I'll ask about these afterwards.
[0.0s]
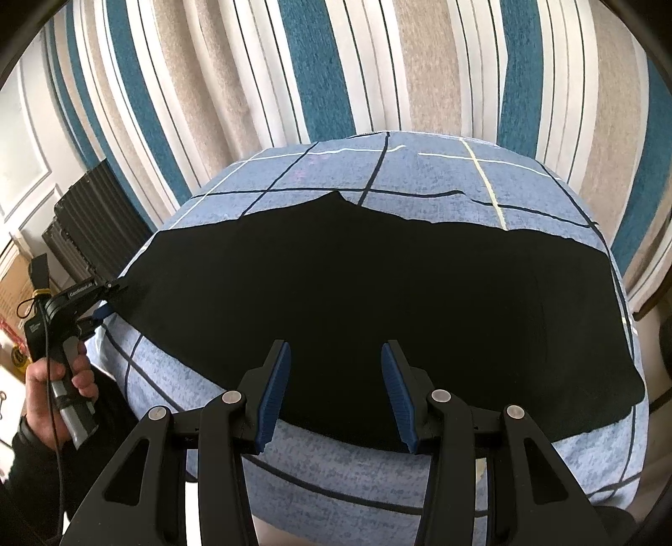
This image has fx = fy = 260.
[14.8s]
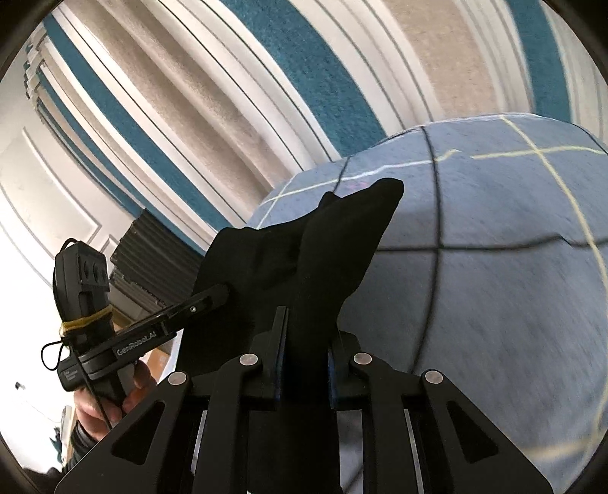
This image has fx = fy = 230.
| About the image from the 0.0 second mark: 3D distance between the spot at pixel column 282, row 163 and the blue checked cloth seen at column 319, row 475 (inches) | 19.4 |
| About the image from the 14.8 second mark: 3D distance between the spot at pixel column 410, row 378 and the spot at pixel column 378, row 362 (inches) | 0.5 |
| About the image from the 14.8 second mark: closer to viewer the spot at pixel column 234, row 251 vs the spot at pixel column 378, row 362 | spot at pixel column 378, row 362 |
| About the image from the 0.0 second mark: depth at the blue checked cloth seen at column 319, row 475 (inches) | 5.0 |
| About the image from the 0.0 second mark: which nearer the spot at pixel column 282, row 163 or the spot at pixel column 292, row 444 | spot at pixel column 292, row 444 |
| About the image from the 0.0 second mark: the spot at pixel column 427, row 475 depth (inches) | 4.5 |
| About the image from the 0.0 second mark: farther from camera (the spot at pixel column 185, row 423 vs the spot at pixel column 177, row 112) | spot at pixel column 177, row 112 |
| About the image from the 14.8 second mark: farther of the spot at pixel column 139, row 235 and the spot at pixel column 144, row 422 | spot at pixel column 139, row 235 |
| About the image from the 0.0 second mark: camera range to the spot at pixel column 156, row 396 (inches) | 7.2 |
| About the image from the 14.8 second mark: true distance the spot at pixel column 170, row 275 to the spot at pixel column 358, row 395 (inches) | 54.2 |
